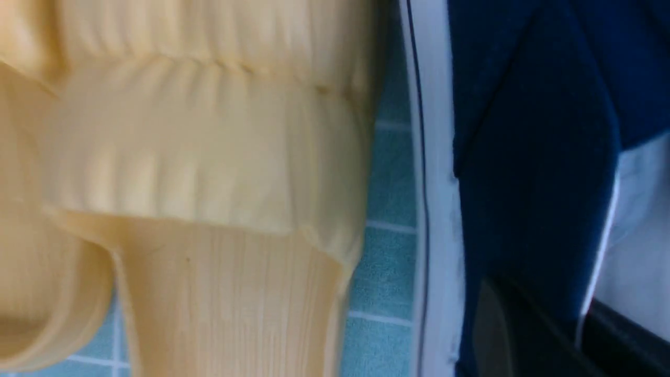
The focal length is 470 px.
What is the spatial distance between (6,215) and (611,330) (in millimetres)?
208

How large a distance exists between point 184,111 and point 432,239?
111 millimetres

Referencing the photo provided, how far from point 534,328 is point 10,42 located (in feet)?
0.504

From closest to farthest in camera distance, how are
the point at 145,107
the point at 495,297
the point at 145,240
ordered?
the point at 495,297, the point at 145,107, the point at 145,240

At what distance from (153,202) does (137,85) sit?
32 mm

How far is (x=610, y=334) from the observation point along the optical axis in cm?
8.9

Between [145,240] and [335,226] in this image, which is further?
[145,240]

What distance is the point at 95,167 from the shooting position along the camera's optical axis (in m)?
0.125

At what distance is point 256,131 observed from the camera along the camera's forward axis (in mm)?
129

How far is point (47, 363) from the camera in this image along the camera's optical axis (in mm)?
190

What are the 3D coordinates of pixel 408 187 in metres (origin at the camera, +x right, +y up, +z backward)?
(0.029, 0.003, -0.191)

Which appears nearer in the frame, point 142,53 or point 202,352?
point 142,53

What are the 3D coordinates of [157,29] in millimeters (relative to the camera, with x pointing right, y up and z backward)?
(-49, 45, -129)

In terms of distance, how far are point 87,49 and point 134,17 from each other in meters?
0.020

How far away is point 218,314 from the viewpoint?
19.1 centimetres

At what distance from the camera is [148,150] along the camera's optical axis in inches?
4.82

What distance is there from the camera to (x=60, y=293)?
0.576 feet

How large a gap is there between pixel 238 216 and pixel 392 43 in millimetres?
93

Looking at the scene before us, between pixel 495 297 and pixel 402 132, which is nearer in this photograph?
pixel 495 297

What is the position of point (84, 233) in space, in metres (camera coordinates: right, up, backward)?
(-0.084, -0.013, -0.157)

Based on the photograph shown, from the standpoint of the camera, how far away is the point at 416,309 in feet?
0.656

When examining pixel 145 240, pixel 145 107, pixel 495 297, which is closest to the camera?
pixel 495 297

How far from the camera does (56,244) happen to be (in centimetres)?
18.7
